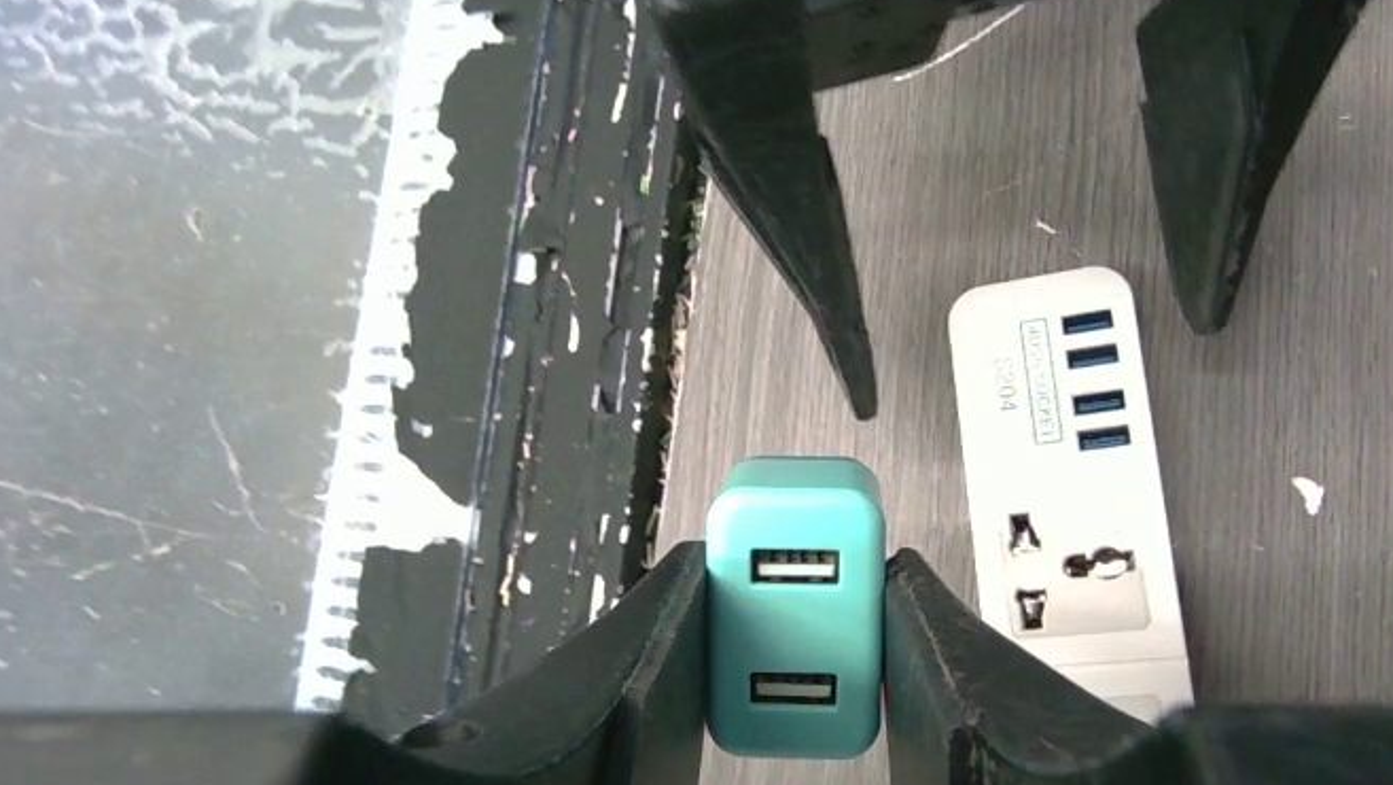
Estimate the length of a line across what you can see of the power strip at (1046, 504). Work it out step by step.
True span: about 4.7 cm
Edges: (971, 516), (1160, 488)
Apparent span = sqrt((1160 - 971)^2 + (516 - 488)^2) = 191 px
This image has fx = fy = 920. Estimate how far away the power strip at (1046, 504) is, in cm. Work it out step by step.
Depth = focal length * true span / apparent span = 920 * 4.7 / 191 = 22.6 cm
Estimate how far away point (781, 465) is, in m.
0.145
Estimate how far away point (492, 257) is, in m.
0.335
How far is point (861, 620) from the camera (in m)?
0.130
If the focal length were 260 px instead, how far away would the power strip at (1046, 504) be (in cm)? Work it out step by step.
Depth = focal length * true span / apparent span = 260 * 4.7 / 191 = 6.4 cm
